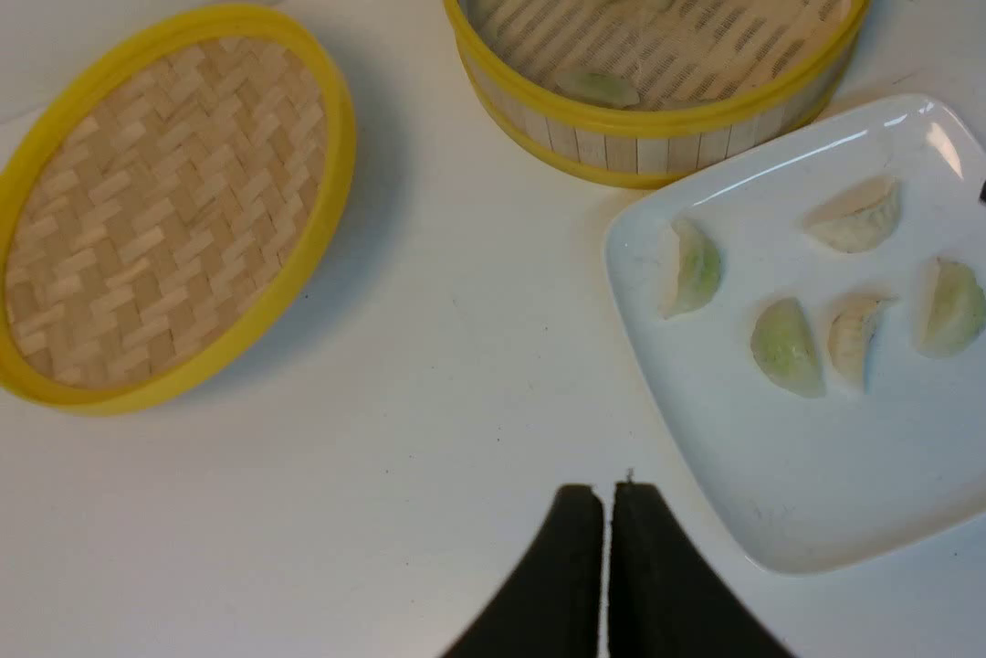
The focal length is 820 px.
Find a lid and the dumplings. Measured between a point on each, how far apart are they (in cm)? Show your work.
Lid: pixel (173, 211), depth ≈ 50.5 cm
Dumplings: pixel (791, 346), depth ≈ 45.3 cm
Difference in the image plane ≈ 37.3 cm
Depth difference = 50.5 − 45.3 = 5.2 cm
Distance = √(difference in the image plane² + depth difference²) = √(37.3² + 5.2²) = 37.7 cm
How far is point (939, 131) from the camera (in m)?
0.488
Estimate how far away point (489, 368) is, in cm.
47.9
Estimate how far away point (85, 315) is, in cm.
48.4
